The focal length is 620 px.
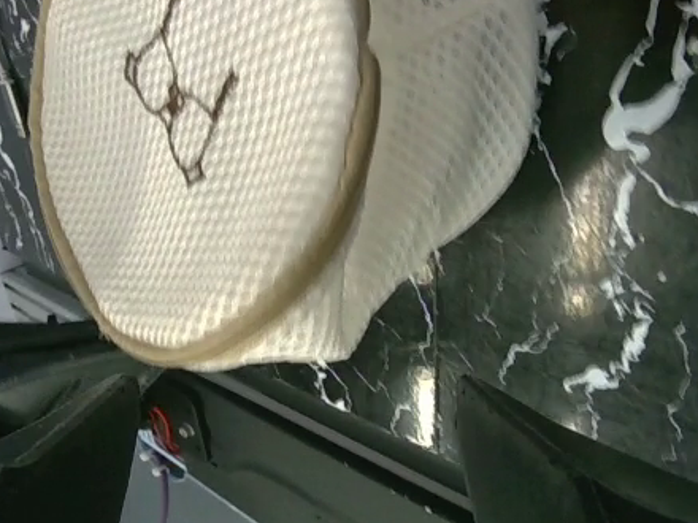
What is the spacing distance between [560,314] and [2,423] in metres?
0.22

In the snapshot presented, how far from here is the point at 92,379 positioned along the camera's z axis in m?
0.22

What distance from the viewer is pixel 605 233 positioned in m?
0.23

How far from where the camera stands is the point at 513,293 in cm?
26.4

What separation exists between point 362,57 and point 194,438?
431mm

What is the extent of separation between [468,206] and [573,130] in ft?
0.14

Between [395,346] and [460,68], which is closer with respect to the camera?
[460,68]

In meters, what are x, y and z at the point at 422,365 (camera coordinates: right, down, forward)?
(0.037, 0.053, 0.314)

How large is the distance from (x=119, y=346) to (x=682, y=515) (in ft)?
0.61

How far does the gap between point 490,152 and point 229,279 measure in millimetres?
100

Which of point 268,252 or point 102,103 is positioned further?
point 102,103

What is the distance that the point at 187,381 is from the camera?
493 millimetres

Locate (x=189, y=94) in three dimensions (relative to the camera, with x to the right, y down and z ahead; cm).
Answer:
(-4.9, -5.1, 19.1)

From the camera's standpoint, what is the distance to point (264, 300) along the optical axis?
0.17 meters

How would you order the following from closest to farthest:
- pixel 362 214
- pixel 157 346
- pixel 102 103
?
pixel 362 214 → pixel 157 346 → pixel 102 103

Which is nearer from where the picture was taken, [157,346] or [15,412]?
[157,346]

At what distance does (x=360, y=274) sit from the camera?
0.18 meters

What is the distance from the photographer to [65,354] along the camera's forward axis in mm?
216

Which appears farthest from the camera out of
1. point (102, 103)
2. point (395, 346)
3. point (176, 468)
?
point (176, 468)

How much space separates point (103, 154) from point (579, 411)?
0.21 meters

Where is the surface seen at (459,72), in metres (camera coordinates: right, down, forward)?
(0.031, -0.053, 0.183)

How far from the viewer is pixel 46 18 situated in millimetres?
232

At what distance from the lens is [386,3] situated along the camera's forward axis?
156 millimetres
